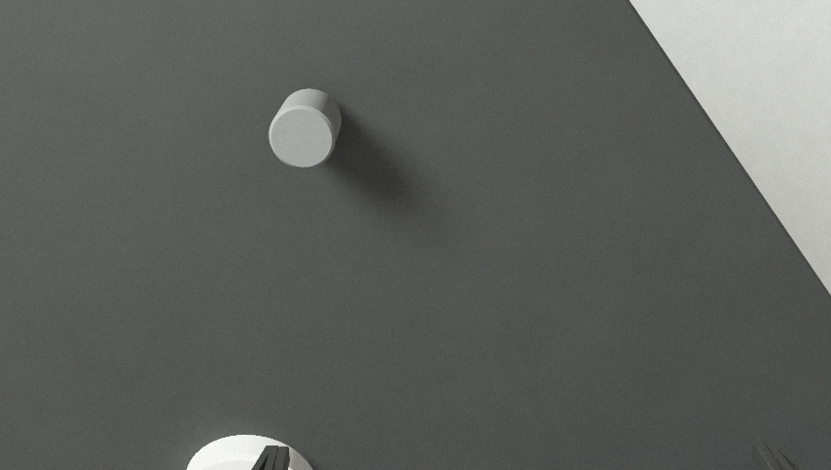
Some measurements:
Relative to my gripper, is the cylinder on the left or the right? Left.
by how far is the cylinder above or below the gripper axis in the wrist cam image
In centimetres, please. Up: 2 cm.
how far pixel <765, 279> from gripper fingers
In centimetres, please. About 31 cm.
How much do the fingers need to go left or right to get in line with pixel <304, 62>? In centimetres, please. Left: 8 cm.
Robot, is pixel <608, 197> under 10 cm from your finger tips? No.
